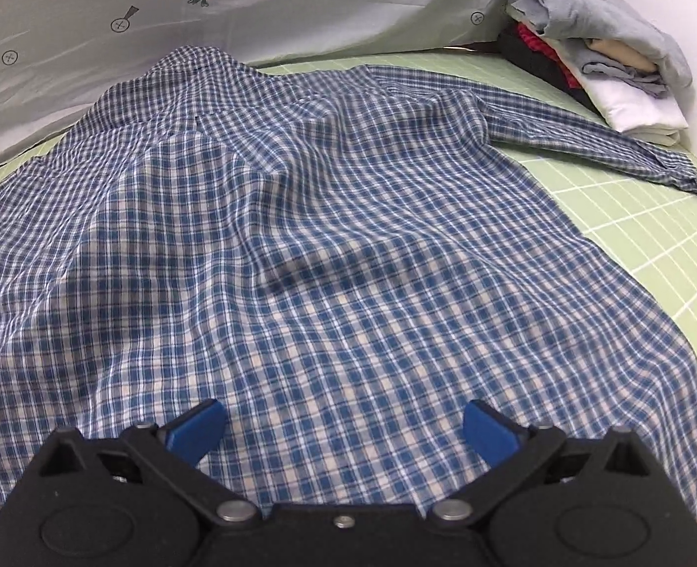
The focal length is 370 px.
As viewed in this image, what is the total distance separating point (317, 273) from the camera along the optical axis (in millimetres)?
180

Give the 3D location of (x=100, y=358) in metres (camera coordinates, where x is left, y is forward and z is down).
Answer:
(0.126, 0.152, 0.035)

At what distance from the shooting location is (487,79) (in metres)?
0.46

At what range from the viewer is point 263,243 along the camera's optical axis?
186mm

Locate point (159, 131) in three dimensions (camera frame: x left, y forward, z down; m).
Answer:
(0.178, 0.296, -0.148)

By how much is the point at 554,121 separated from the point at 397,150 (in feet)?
0.80

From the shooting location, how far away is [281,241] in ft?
0.61

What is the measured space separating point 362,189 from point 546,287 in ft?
0.43

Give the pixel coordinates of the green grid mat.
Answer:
(661, 238)

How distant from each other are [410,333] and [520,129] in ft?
0.83

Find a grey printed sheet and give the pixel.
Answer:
[67,44]

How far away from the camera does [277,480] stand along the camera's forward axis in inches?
4.87

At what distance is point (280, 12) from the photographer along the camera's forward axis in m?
0.43

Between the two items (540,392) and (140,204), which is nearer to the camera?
(540,392)

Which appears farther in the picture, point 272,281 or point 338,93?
point 338,93

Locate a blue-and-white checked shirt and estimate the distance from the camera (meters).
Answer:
[289, 248], 0.183 meters

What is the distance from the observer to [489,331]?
0.555 feet

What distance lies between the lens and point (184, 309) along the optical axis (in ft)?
0.58

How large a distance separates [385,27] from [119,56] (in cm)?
41.0

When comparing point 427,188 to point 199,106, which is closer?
point 427,188
